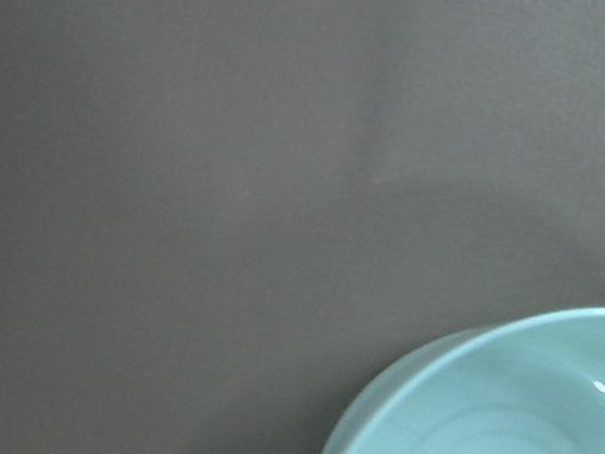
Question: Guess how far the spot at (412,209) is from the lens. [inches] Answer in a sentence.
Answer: The camera sees the spot at (412,209) at a depth of 7.4 inches.

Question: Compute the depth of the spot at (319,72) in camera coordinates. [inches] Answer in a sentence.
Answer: Relative to the camera, the spot at (319,72) sits at a depth of 7.2 inches.

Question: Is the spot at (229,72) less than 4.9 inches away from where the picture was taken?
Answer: No.

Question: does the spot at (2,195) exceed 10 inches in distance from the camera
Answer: No.

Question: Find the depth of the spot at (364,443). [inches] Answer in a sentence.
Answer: The distance between the lens and the spot at (364,443) is 7.1 inches.

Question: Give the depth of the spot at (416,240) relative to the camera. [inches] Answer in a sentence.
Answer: The spot at (416,240) lies at roughly 7.5 inches from the camera.

